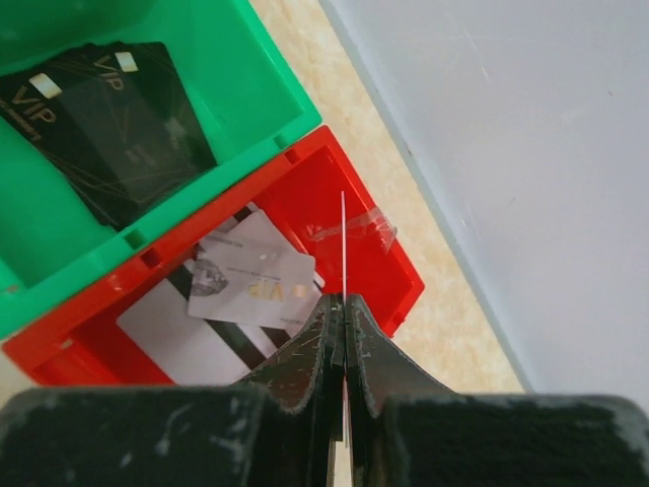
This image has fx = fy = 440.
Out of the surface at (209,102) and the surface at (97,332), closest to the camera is the surface at (97,332).
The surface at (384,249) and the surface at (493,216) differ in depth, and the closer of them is the surface at (384,249).
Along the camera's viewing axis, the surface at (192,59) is 273 mm out.
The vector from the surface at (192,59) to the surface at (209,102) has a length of 27 mm.
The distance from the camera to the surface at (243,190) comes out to 211 mm.
